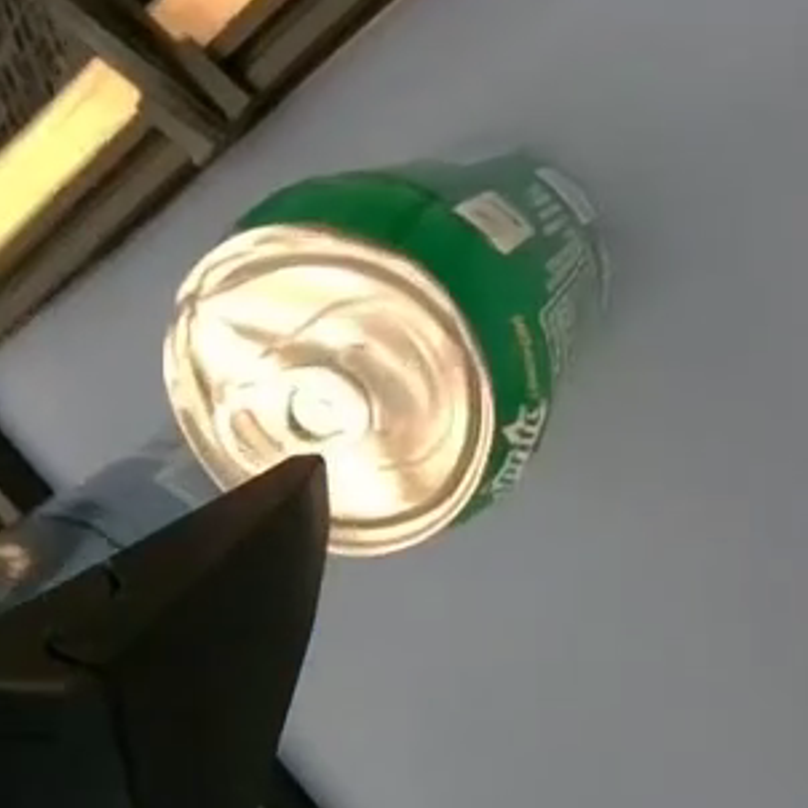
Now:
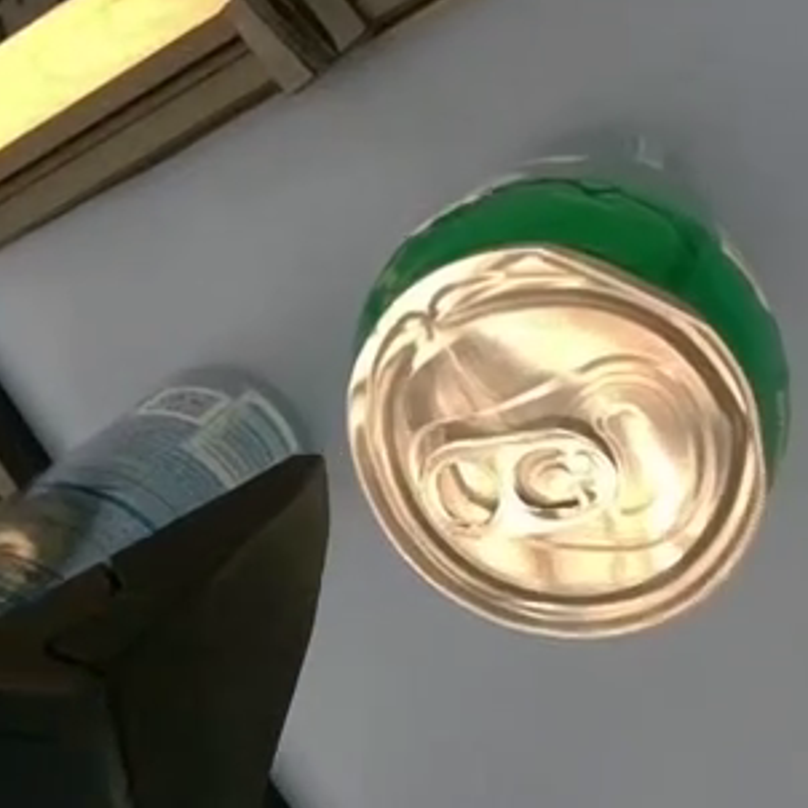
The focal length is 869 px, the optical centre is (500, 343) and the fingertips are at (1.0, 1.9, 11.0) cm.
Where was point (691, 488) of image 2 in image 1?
[437, 407]
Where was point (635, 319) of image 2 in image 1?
[360, 270]
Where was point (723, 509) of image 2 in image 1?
[471, 424]
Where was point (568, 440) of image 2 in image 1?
[321, 376]
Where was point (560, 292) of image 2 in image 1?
[298, 256]
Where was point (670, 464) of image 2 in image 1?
[416, 388]
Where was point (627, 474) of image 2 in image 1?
[378, 400]
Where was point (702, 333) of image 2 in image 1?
[415, 272]
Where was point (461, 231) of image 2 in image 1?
[241, 226]
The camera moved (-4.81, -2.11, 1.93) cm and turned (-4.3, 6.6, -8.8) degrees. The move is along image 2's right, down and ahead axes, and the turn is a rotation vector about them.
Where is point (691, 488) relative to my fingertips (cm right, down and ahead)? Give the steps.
Match in image 1: (437, 407)
Lens distortion: small
Corrected for the turn = (437, 407) rotated by (4.3, -6.6, 8.8) degrees = (331, 324)
Disparity in x = 331 - 691 = -360 px
Pixels from centre = 331 - 500 = -169 px
Depth = (focal length × move right - pixels from centre × move ahead) / disparity = (869 × (-4.81) - (-169) × 1.93) / (-360) = (-4179.89 - (-326.17)) / (-360) = -3853.72 / (-360) = 10.7 cm
Right of the camera = (x - centre x) × depth / focal length = (691 - 500) × 10.7 / 869 = 2.4 cm
Down from the camera = (y - centre y) × depth / focal length = (488 - 343) × 10.7 / 869 = 1.8 cm
From the fingertips = (right, down, depth) - fingertips = (2.4, 1.8, 10.7) - (1.0, 1.9, 11.0) = (1.4, -0.1, -0.3) cm
Between the fingers? yes
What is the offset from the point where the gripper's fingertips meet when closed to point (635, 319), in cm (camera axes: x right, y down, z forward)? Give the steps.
Match in image 1: (360, 270)
Lens distortion: small
Corrected for the turn = (360, 270) rotated by (4.3, -6.6, 8.8) degrees = (272, 172)
Disparity in x = 272 - 635 = -363 px
Pixels from centre = 272 - 500 = -228 px
Depth = (focal length × move right - pixels from centre × move ahead) / disparity = (869 × (-4.81) - (-228) × 1.93) / (-363) = (-4179.89 - (-440.04)) / (-363) = -3739.85 / (-363) = 10.3 cm
Right of the camera = (x - centre x) × depth / focal length = (635 - 500) × 10.3 / 869 = 1.6 cm
Down from the camera = (y - centre y) × depth / focal length = (319 - 343) × 10.3 / 869 = -0.3 cm
From the fingertips = (right, down, depth) - fingertips = (1.6, -0.3, 10.3) - (1.0, 1.9, 11.0) = (0.6, -2.2, -0.7) cm
Between the fingers? no
